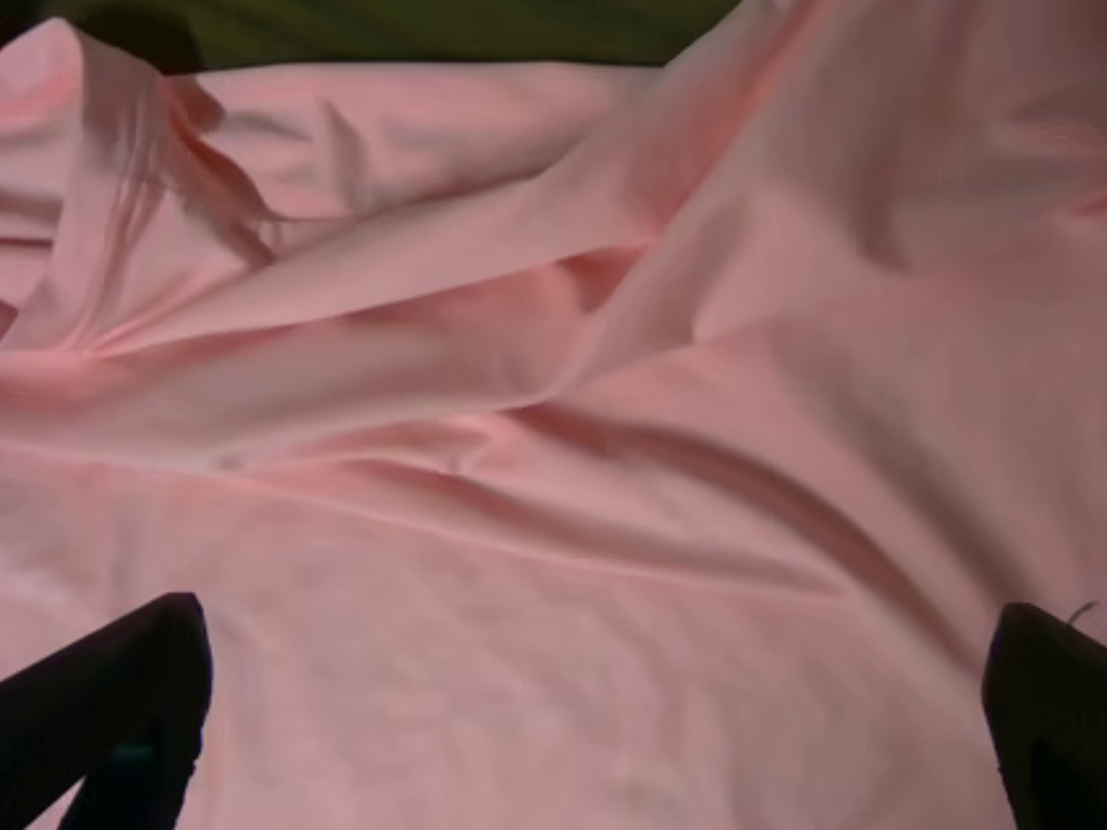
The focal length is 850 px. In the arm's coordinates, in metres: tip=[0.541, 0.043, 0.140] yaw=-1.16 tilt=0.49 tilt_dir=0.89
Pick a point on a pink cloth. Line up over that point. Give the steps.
Pink cloth: at (601, 387)
Spot straight below the gripper: (726, 483)
Error right in the image ≈ -0.035 m
Error up in the image ≈ 0.026 m
Image right, in the arm's axes = (cos(yaw), sin(yaw)) = (cos(-1.16), sin(-1.16)) = (0.399, -0.917)
Image up, in the arm's axes = (-sin(yaw), cos(yaw)) = (0.917, 0.399)
Move = error right * image right + error up * image up = -0.035 * (0.399, -0.917) + 0.026 * (0.917, 0.399) = (0.010, 0.042) m
Target = tip + move = (0.541, 0.043) + (0.010, 0.042) = (0.551, 0.085) m
Distance to move = sqrt(0.010^2 + 0.042^2) = 0.043 m
Lined up already (within 0.02 m)? 0.043 >= 0.02, so no
